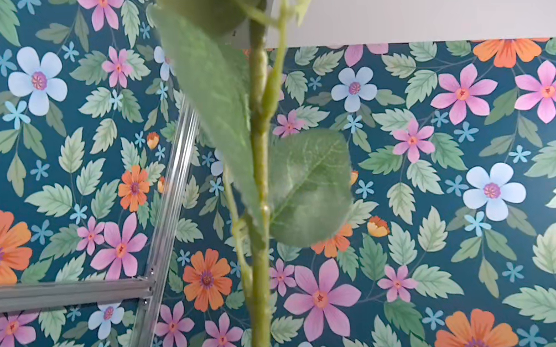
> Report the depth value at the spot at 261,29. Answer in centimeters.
Close to 8.6 cm.
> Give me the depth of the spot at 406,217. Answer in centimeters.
The spot at 406,217 sits about 65.9 cm away.
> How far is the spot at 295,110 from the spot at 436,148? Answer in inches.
The distance is about 11.1 in.
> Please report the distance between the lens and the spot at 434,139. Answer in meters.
I'd say 0.669 m.
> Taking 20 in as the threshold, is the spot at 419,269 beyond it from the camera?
Yes.
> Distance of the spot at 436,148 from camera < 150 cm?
Yes.
